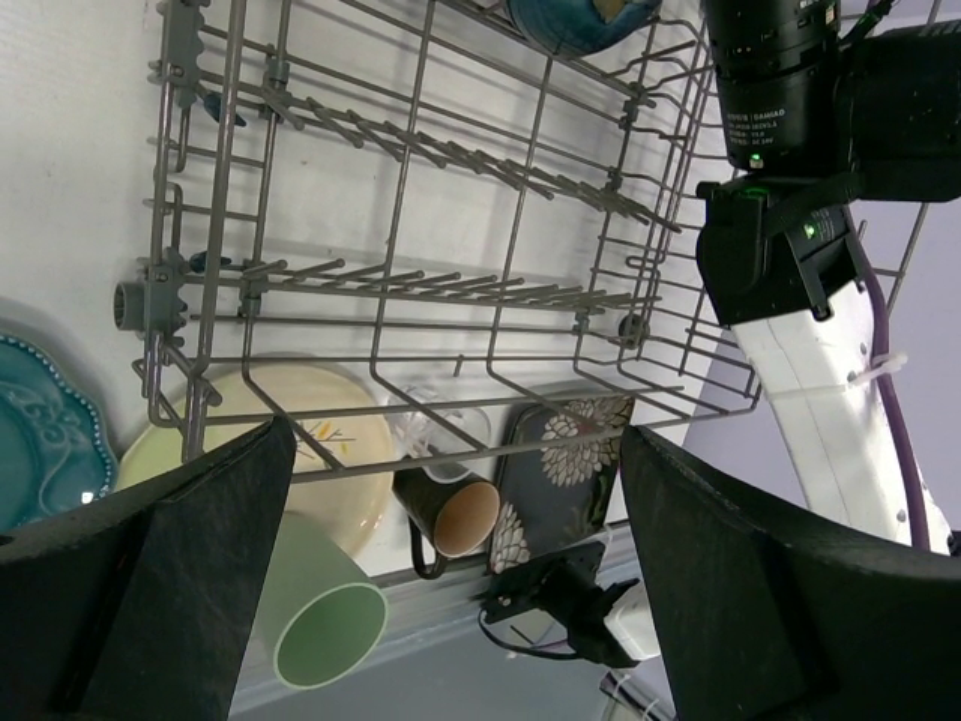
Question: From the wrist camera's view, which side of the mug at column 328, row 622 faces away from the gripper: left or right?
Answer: Left

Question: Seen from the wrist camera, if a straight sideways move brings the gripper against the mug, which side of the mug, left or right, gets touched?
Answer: Right

